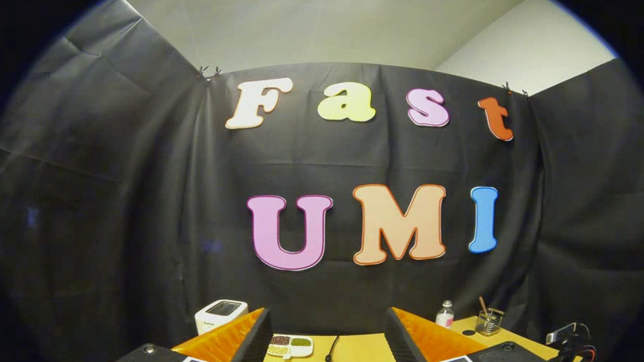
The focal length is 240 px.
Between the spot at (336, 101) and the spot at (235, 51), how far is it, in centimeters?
170.7 cm
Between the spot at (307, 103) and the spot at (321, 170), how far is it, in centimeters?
30.4 cm
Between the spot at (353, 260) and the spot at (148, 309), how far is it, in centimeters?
77.2 cm
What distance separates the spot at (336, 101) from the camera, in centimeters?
82.6 cm
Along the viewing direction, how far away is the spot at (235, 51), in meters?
1.784 m
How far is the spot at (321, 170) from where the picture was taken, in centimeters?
76.5 cm
